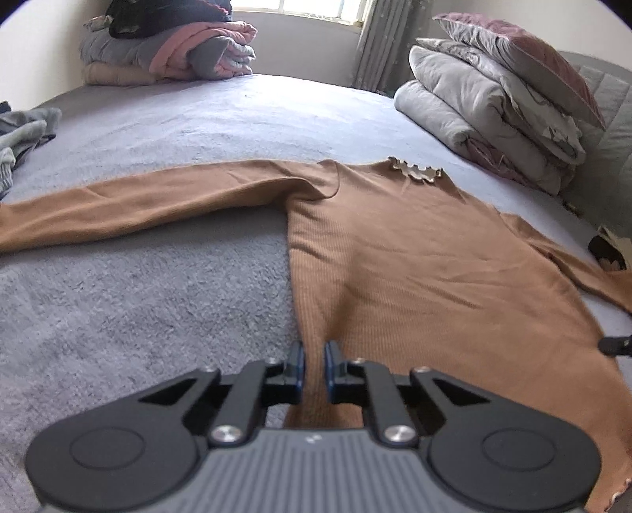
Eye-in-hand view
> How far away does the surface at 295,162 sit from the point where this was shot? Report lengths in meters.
Estimated at 0.352 meters.
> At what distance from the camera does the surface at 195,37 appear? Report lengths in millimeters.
Its depth is about 707 millimeters.
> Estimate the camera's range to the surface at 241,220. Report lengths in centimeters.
The camera is 24.8 centimeters from the surface at 241,220.
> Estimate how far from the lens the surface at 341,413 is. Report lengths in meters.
It's about 0.137 meters away.
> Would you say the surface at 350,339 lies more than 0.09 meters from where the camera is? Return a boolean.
True
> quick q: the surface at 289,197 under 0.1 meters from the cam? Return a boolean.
False
